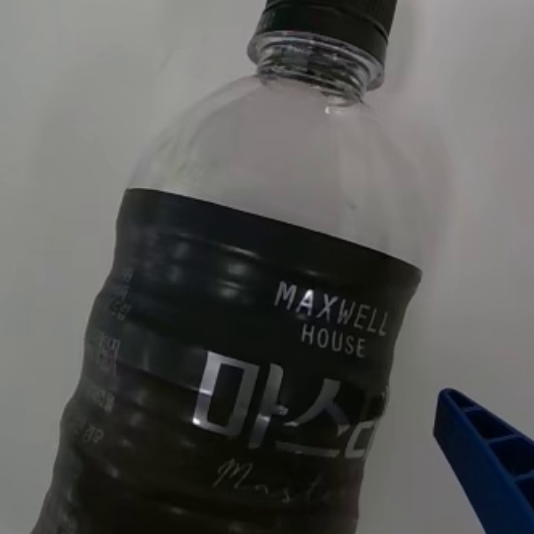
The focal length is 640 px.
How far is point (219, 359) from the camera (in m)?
0.113
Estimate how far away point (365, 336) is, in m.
0.121
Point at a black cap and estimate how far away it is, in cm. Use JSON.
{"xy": [357, 0], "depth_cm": 13.9}
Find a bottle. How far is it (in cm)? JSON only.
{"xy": [193, 529], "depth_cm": 11.2}
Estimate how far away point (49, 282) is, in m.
0.196
